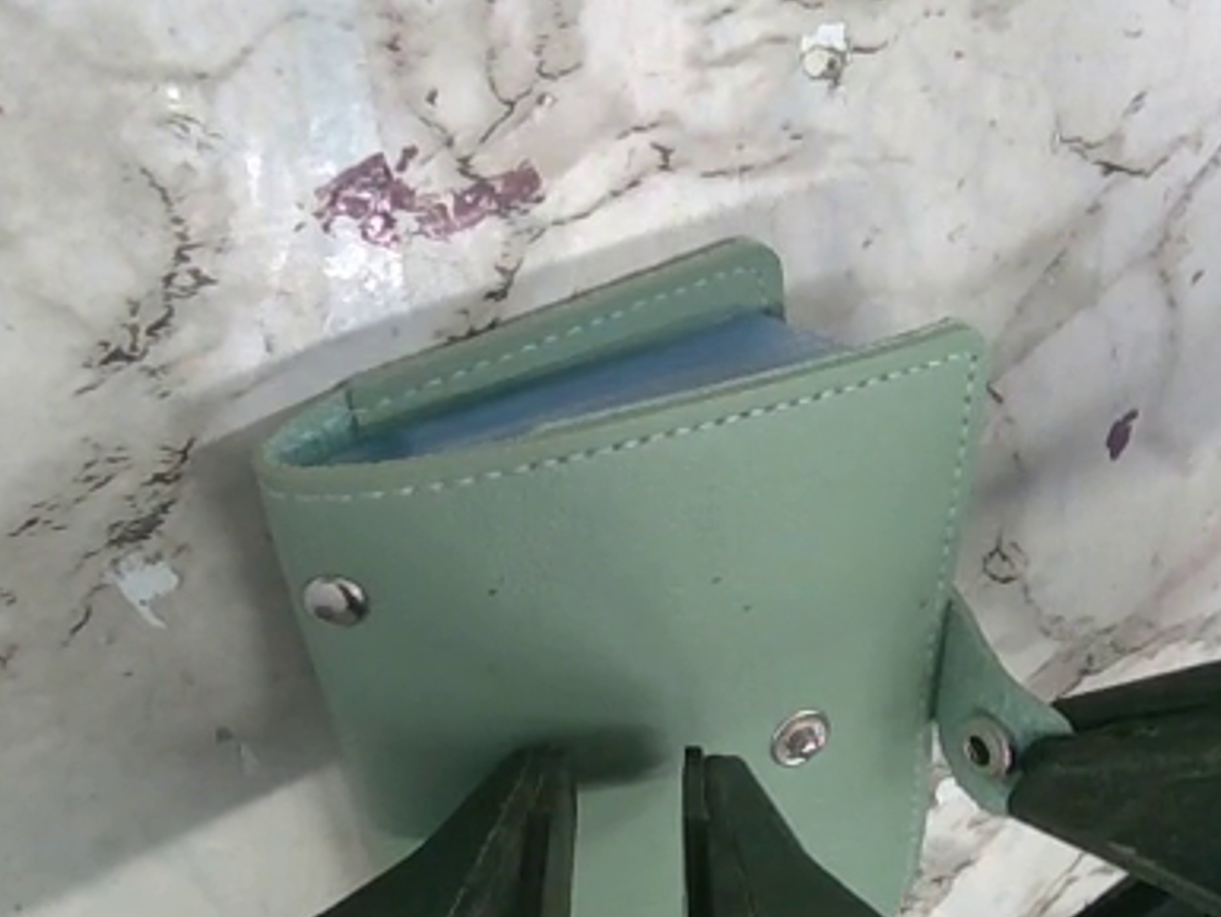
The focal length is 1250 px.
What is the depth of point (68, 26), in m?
0.10
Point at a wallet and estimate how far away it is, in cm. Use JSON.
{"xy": [626, 528], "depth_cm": 13.5}
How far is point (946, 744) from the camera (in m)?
0.18
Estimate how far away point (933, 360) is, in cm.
14.4
